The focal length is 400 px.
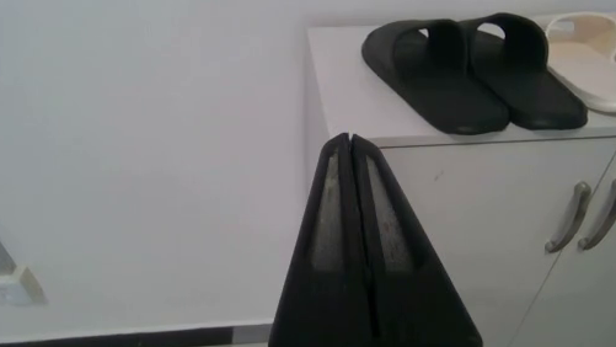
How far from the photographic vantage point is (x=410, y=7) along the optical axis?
0.573 m

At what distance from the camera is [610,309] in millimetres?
546

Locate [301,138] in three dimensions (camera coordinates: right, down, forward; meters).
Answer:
(-0.011, -0.059, 0.672)

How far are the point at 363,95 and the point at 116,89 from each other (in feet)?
1.331

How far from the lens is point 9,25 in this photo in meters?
0.534

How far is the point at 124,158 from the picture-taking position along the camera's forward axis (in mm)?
666

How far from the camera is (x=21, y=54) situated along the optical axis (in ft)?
1.829

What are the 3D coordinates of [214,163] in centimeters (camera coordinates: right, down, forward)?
(-16.1, -1.8, 68.6)

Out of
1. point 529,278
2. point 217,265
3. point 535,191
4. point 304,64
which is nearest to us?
point 535,191

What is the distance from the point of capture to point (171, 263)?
81.7 cm

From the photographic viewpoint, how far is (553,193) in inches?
15.44

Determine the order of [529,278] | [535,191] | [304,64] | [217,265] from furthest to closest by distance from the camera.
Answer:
[217,265] → [304,64] → [529,278] → [535,191]

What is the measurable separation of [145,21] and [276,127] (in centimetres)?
24.3

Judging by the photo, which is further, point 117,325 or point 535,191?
point 117,325

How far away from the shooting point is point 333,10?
1.851 ft

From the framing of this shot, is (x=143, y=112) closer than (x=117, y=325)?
Yes

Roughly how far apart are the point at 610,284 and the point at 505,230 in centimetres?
22.0

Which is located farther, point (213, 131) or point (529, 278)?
point (213, 131)

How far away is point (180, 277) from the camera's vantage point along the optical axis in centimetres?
84.3

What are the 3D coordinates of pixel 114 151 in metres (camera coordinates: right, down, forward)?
(-0.317, -0.036, 0.657)

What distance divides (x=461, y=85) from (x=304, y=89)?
29.4 cm

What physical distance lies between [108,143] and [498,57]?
0.579 meters

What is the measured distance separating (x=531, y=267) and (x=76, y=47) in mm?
664
